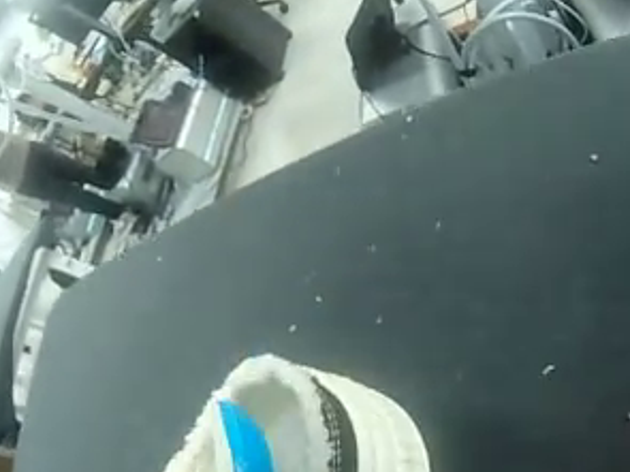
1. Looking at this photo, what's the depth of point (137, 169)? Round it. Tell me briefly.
The camera's distance to point (137, 169) comes out to 212 centimetres.
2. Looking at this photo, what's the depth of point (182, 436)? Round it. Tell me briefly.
The camera's distance to point (182, 436) comes out to 23 centimetres.
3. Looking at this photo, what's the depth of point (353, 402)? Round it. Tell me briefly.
The camera's distance to point (353, 402) comes out to 12 centimetres.
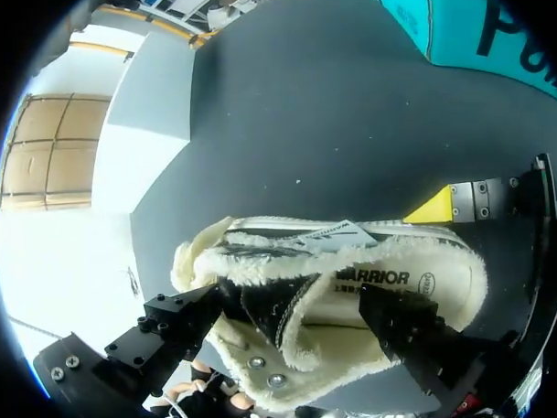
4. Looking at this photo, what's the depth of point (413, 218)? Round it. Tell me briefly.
The camera's distance to point (413, 218) comes out to 10 centimetres.
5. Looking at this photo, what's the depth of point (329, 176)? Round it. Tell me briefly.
The camera's distance to point (329, 176) comes out to 15 centimetres.
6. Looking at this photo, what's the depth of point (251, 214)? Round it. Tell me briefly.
The camera's distance to point (251, 214) comes out to 19 centimetres.
